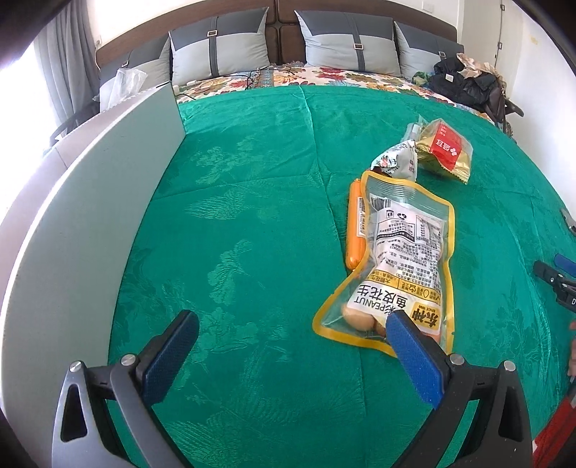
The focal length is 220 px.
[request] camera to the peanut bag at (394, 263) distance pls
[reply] About 13.1 cm from the camera.
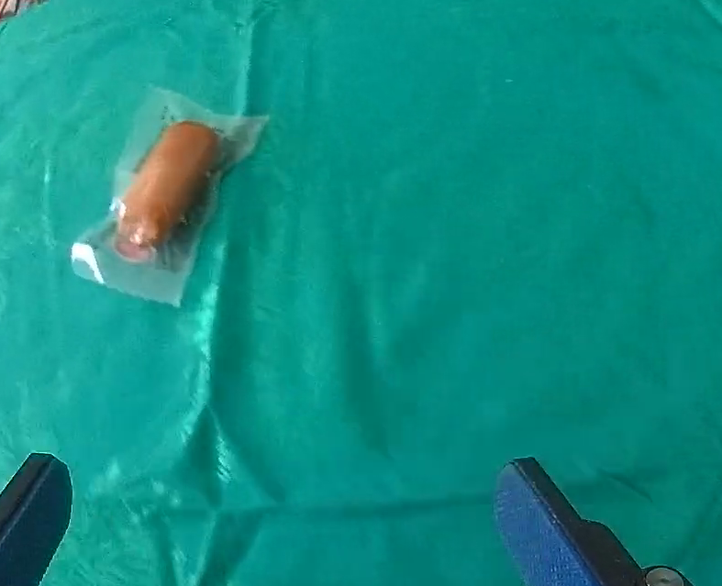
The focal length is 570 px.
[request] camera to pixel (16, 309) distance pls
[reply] About 20.4 cm from the camera.
